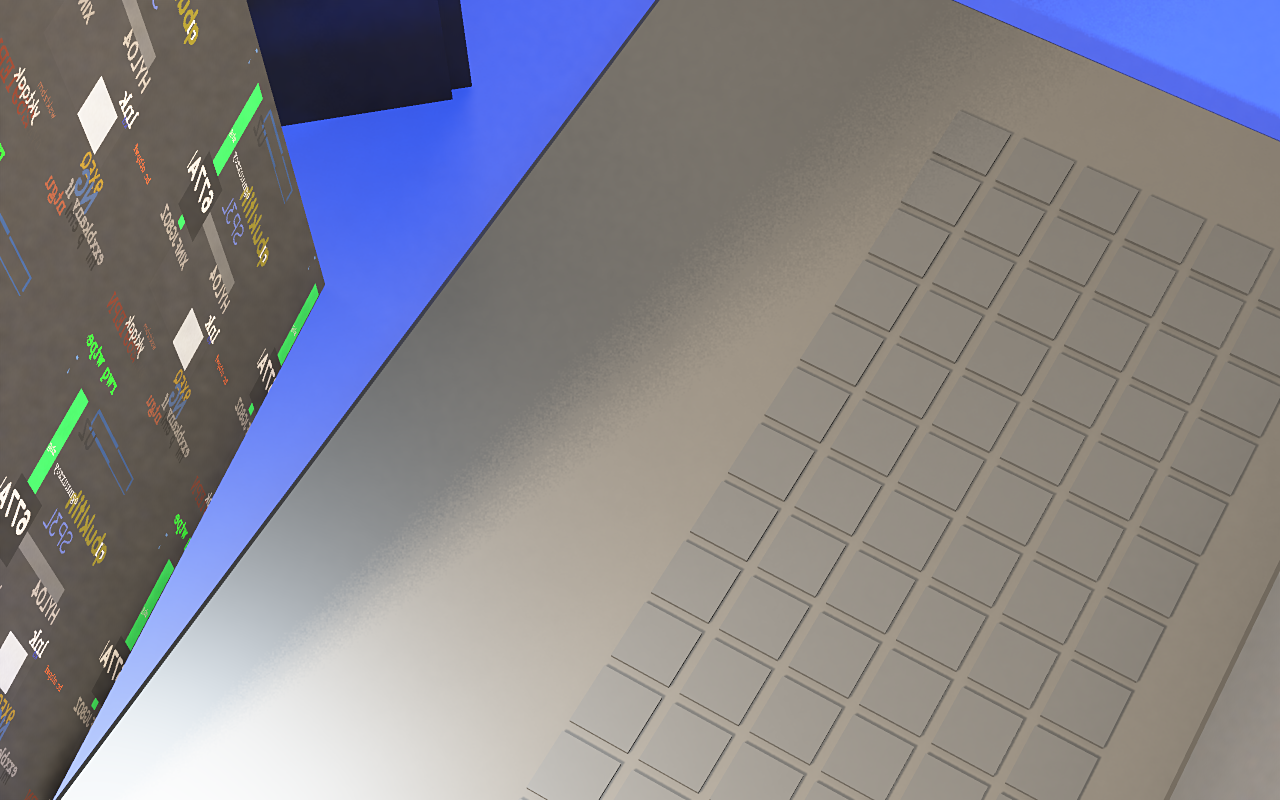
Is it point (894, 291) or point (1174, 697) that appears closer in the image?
point (1174, 697)

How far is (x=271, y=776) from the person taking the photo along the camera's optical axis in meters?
0.479

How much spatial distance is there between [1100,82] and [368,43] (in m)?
0.203

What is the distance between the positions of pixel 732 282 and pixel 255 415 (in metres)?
0.130

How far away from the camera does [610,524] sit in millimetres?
509

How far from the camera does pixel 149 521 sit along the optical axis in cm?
49.3

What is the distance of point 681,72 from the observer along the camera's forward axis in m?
0.578

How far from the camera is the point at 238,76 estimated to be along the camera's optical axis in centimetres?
46.4

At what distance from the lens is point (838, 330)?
0.534 meters

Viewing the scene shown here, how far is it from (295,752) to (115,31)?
0.575 ft

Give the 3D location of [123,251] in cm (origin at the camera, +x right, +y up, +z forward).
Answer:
(-11.0, 3.2, 43.6)

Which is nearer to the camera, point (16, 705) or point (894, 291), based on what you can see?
point (16, 705)

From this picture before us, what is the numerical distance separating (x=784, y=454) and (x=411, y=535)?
3.76 inches

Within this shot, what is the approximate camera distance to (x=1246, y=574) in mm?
500

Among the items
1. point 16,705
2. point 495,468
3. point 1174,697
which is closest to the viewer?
point 16,705

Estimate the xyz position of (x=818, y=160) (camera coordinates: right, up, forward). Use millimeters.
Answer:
(49, 66, 562)

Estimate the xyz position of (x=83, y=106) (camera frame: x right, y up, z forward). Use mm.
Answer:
(-108, 57, 400)

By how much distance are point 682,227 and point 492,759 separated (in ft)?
0.511

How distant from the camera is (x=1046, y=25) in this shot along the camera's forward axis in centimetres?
59.9

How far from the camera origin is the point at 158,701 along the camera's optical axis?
48.8 cm

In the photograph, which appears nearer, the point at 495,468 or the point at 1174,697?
the point at 1174,697

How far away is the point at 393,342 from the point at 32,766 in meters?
0.147

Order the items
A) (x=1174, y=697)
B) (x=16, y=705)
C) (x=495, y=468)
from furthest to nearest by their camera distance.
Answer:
(x=495, y=468) > (x=1174, y=697) > (x=16, y=705)
